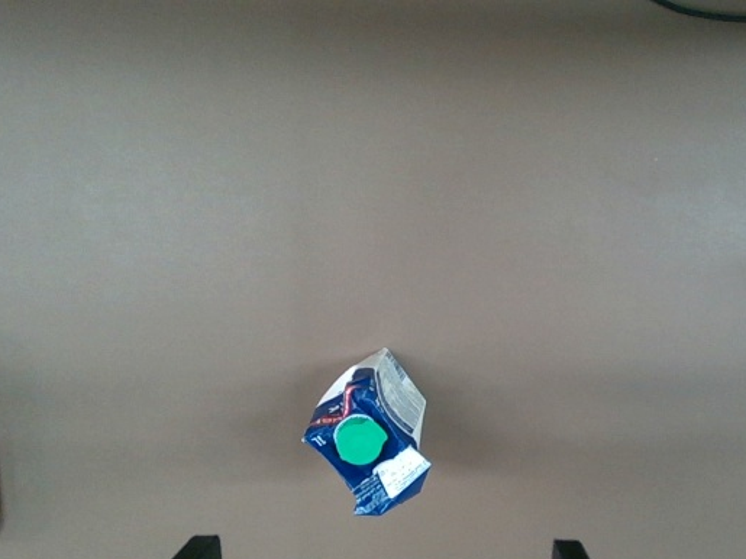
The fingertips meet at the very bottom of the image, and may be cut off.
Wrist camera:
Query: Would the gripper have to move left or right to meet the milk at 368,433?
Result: left
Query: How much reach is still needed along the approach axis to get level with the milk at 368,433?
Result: 8.1 inches
